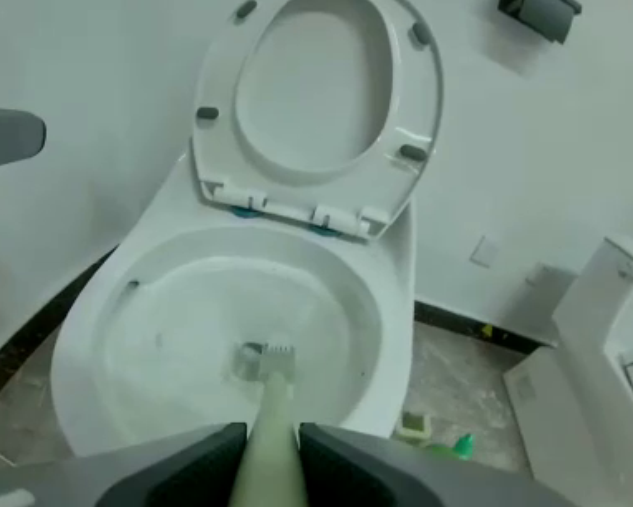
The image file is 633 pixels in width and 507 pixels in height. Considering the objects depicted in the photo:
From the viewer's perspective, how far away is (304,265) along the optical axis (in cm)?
41.2

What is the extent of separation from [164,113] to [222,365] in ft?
2.581

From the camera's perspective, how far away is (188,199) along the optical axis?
0.399 metres

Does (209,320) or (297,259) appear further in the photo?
(297,259)

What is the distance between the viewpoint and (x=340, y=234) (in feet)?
1.355

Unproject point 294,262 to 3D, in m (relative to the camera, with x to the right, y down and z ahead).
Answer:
(-0.037, 0.015, 0.415)

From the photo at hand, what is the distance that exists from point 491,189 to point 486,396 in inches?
25.40

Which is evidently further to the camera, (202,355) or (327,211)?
(327,211)

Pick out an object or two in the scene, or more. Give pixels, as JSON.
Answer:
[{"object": "white toilet bowl", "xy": [101, 373]}]

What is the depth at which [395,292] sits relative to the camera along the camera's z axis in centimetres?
32.1

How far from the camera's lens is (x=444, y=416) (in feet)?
1.947

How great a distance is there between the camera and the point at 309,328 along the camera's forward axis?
36.1 centimetres

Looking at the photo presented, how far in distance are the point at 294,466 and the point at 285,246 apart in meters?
0.342

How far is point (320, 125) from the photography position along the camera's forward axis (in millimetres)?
376

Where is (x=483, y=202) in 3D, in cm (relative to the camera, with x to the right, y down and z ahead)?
(48.9, -16.0, 70.0)

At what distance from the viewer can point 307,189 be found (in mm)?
389

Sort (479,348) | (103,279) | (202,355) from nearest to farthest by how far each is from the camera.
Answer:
(103,279) < (202,355) < (479,348)

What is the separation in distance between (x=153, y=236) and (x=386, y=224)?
1.104 ft
